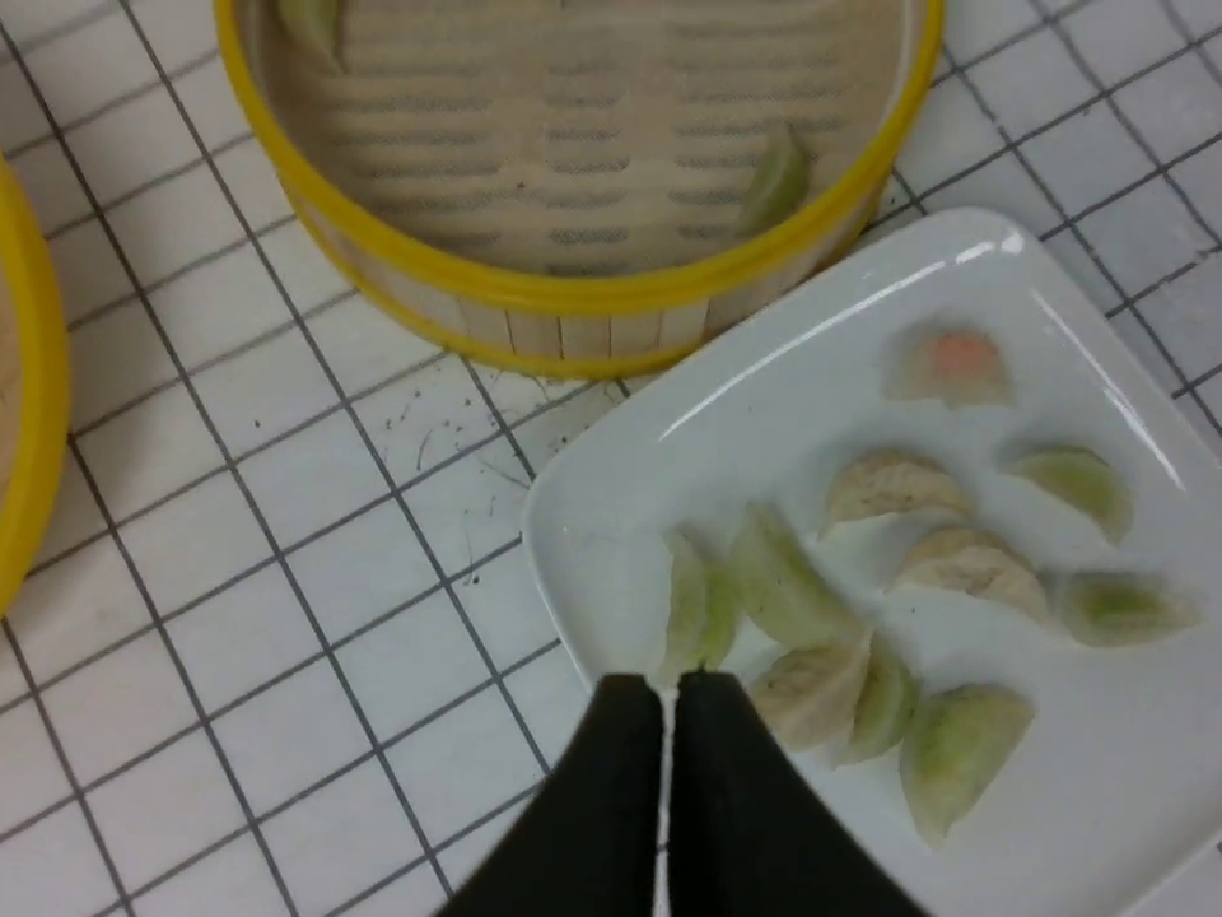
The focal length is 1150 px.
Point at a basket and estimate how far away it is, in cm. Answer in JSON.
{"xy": [485, 142], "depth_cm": 42.6}
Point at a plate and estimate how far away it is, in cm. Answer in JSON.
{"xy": [1180, 721], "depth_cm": 40.7}
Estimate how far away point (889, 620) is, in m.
0.410
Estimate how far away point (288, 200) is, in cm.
45.8
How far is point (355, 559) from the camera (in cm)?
42.3
